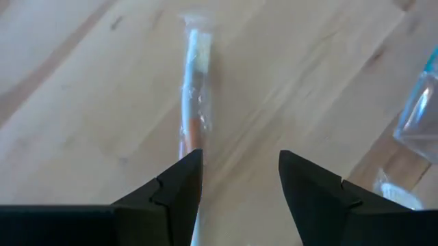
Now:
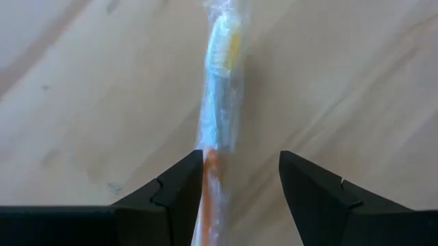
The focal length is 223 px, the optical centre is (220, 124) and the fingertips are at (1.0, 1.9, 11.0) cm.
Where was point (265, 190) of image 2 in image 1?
[232, 153]
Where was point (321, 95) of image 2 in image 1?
[268, 84]
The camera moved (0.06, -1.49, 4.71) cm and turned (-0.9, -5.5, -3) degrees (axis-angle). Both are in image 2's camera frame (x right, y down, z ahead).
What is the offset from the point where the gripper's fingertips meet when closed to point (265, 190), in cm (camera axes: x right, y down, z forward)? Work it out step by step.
Same point in image 1: (232, 153)
Lens distortion: small
With the camera's turn undone = (232, 153) rotated by (0.9, 5.5, 3) degrees = (252, 151)
Shift in y = 151 - 190 = -39 px
Pixels from centre = 151 - 124 = 27 px
Depth = (focal length × move down - pixels from centre × move ahead) / shift = (223 × (-1.49) - 27 × 4.71) / (-39) = (-332.27 - 127.17) / (-39) = -459.44 / (-39) = 11.8 cm
Right of the camera = (x - centre x) × depth / focal length = (265 - 220) × 11.8 / 223 = 2.4 cm
Down from the camera = (y - centre y) × depth / focal length = (190 - 124) × 11.8 / 223 = 3.5 cm
From the fingertips = (right, down, depth) - fingertips = (2.4, 3.5, 11.8) - (1.0, 1.9, 11.0) = (1.4, 1.6, 0.8) cm
Between the fingers? maybe
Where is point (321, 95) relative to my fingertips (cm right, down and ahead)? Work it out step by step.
Same point in image 1: (268, 84)
Lens distortion: small
With the camera's turn undone = (268, 84) rotated by (0.9, 5.5, 3) degrees = (293, 82)
Shift in x = 293 - 321 = -28 px
Pixels from centre = 293 - 220 = 73 px
Depth = (focal length × move right - pixels from centre × move ahead) / shift = (223 × 0.06 - 73 × 4.71) / (-28) = (13.38 - 343.83) / (-28) = -330.45 / (-28) = 11.8 cm
Right of the camera = (x - centre x) × depth / focal length = (321 - 220) × 11.8 / 223 = 5.3 cm
Down from the camera = (y - centre y) × depth / focal length = (95 - 124) × 11.8 / 223 = -1.5 cm
From the fingertips = (right, down, depth) - fingertips = (5.3, -1.5, 11.8) - (1.0, 1.9, 11.0) = (4.3, -3.4, 0.8) cm
Between the fingers? no
